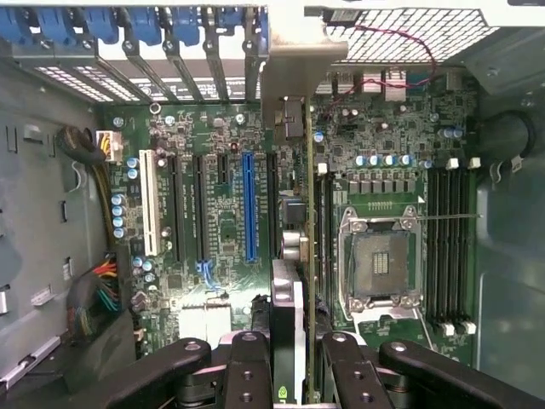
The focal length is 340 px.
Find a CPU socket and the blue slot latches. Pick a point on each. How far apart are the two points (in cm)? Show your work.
CPU socket: at (382, 264), depth ≈ 30.0 cm
Blue slot latches: at (184, 21), depth ≈ 15.6 cm
Offset in the image plane ≈ 19.7 cm
Depth offset = 30.0 − 15.6 = 14.4 cm
Total distance = √(offset in the image plane² + depth offset²) = √(19.7² + 14.4²) = 24.4 cm
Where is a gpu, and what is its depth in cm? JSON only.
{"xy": [294, 314], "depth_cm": 11.9}
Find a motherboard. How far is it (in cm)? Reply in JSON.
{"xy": [221, 213], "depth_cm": 28.6}
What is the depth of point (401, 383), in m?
0.095
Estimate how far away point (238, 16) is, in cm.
16.3
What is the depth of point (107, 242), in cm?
28.1
